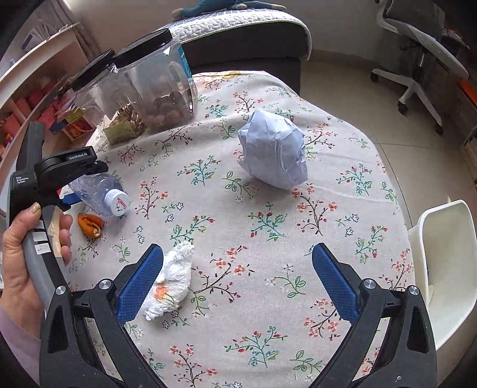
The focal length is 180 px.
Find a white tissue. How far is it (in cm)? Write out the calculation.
Location: (272, 142)
Edges: (242, 150), (304, 149)
Size in the image = √((304 - 242)² + (150 - 149)²) = 62 px
Real size ≈ 5.8 cm
Depth = focal length · real size / size in the image = 180 · 5.8 / 62 = 16.8 cm
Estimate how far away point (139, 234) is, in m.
0.198
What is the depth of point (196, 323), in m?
0.146
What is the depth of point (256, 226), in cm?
18.6
